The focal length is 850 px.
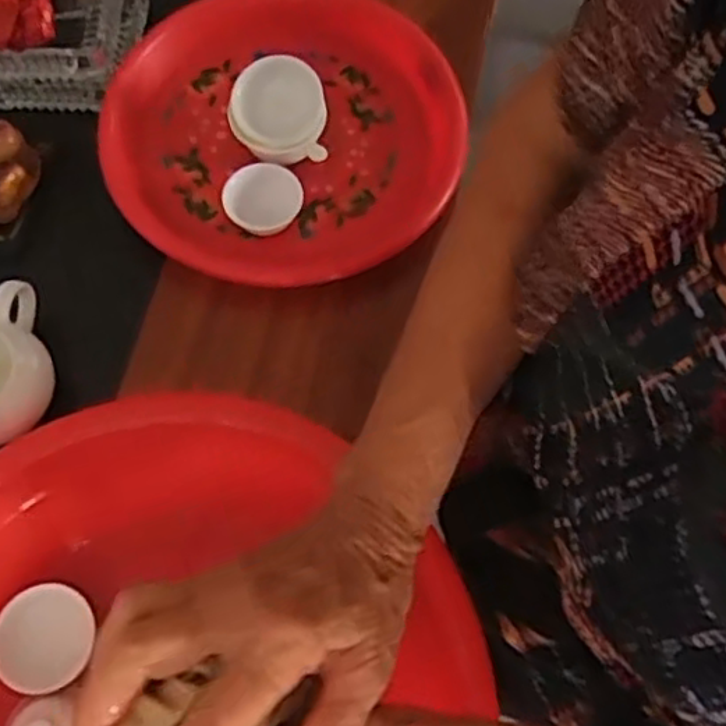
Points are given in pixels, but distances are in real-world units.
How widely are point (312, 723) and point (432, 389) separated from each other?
13.5cm

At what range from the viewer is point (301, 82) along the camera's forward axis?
0.570 m

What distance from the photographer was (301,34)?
64.1 cm

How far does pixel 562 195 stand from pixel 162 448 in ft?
0.833

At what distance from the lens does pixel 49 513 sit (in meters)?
0.473

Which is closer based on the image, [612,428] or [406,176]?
[612,428]

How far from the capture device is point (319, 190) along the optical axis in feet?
1.990

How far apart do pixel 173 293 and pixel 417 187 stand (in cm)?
18.9

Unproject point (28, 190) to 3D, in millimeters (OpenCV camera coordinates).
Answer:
(-236, -122, 597)

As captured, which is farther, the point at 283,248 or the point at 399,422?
the point at 283,248

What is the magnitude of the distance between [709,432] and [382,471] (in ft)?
0.448

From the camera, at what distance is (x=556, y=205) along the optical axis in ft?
1.159

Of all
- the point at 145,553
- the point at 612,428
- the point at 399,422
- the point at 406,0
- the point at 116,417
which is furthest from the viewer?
the point at 406,0

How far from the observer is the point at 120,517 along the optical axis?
0.498 metres

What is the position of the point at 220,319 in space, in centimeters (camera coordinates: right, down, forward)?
(-9.5, -2.9, 56.9)

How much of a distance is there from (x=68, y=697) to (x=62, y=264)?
282mm

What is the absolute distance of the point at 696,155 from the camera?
9.80 inches

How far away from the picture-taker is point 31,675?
47.2cm

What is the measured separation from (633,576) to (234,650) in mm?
145

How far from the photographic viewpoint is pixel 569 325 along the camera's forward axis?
1.089 ft

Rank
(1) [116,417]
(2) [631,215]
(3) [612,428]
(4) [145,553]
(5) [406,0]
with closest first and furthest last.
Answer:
(2) [631,215] → (3) [612,428] → (1) [116,417] → (4) [145,553] → (5) [406,0]

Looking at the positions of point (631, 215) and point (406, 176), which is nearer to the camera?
point (631, 215)

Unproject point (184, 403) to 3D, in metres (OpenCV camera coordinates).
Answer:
(-0.095, 0.021, 0.458)
